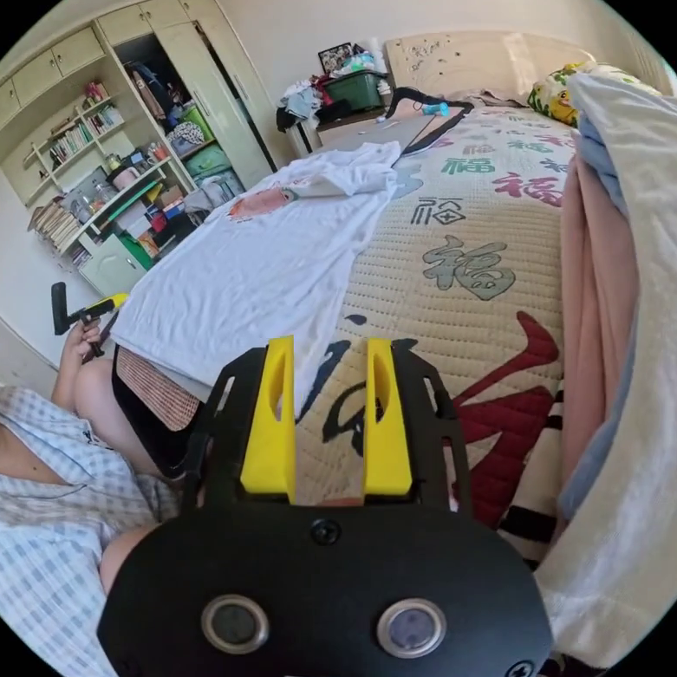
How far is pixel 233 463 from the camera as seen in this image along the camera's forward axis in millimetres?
61

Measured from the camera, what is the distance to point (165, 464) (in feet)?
0.59

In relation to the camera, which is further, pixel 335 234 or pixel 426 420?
pixel 335 234

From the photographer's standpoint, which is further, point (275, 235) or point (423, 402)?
point (275, 235)

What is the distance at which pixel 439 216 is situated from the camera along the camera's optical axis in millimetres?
241

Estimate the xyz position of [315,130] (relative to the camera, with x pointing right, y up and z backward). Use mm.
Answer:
(-155, 1578, -1459)

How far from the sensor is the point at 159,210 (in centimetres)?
165.9

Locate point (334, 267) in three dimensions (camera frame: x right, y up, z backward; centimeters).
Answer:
(-0.4, 7.0, -23.3)

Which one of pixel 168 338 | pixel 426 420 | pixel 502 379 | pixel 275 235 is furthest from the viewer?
pixel 275 235

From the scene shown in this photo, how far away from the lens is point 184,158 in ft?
4.84

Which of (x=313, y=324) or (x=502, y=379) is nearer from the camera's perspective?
(x=502, y=379)

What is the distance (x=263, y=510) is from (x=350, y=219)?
0.987 feet

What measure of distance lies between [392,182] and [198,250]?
14.80 inches

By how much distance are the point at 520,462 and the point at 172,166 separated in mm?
2427

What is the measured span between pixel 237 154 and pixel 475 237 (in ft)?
8.20

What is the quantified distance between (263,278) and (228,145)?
2391mm

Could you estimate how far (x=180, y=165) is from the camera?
1.44 metres

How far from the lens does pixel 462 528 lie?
0.04 metres

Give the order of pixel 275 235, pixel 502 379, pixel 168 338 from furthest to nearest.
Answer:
1. pixel 275 235
2. pixel 168 338
3. pixel 502 379

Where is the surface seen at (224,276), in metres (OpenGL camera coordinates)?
(-0.152, 0.084, -0.298)

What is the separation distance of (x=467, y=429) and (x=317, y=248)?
8.95 inches

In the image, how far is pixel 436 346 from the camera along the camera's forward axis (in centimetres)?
15.6

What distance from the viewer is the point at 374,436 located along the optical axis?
71mm
